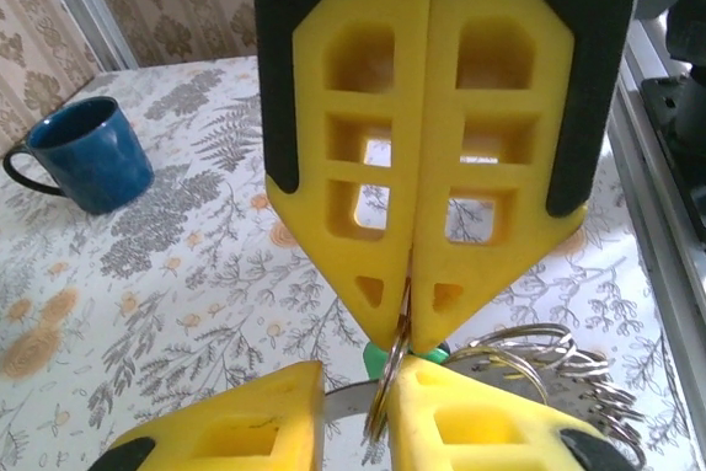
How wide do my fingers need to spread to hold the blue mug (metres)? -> 0.115 meters
